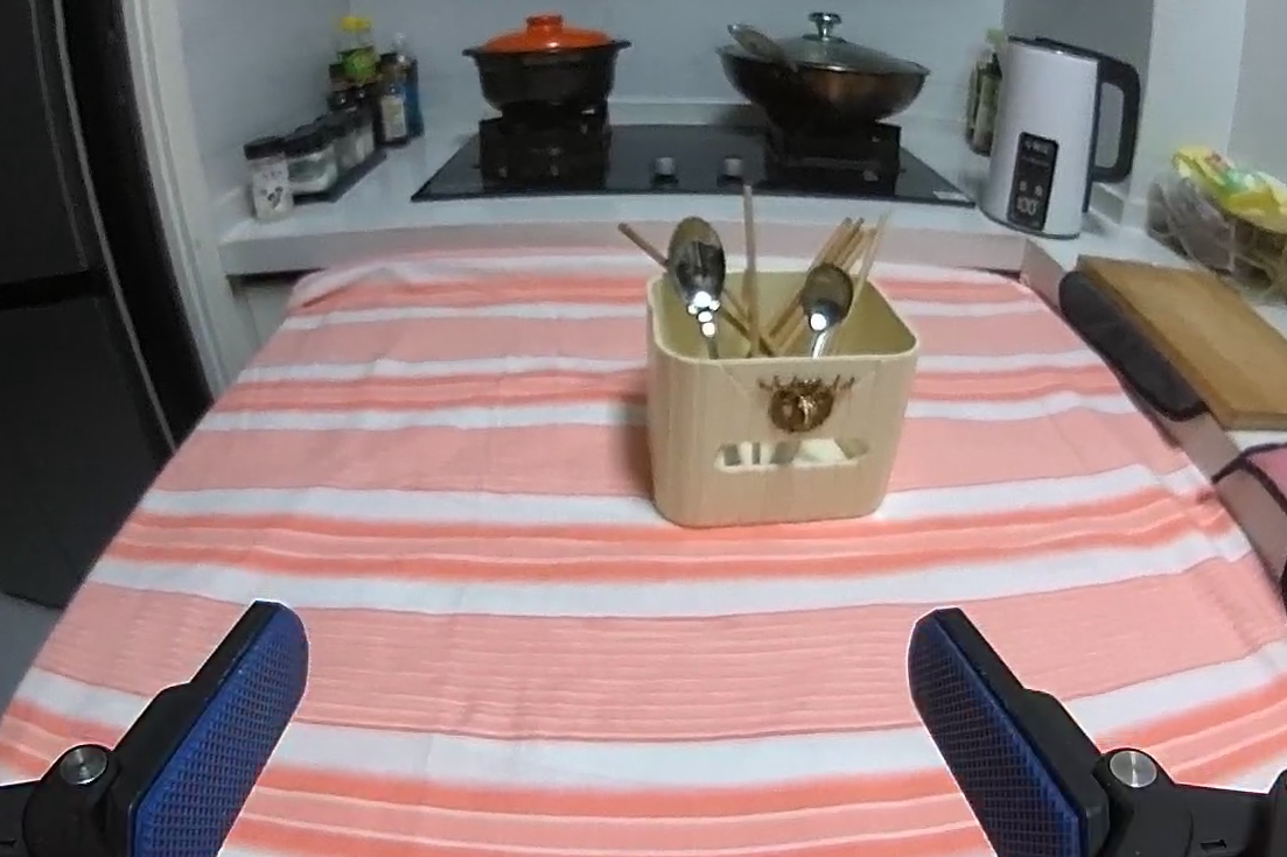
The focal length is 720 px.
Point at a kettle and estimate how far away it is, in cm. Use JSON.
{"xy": [1041, 174], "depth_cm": 72.8}
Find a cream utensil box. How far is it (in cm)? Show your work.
Pixel: (749, 437)
Edges: (648, 402), (907, 402)
Size in the image = 907 - 648 = 259 px
Actual size ≈ 16.1 cm
Depth = focal length · actual size / size in the image = 720 · 16.1 / 259 = 44.8 cm
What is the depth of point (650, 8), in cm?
117.9
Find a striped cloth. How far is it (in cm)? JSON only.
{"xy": [613, 764], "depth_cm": 32.3}
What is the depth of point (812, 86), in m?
0.883
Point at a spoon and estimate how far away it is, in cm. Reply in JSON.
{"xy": [698, 264], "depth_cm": 47.6}
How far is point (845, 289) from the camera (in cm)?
47.3
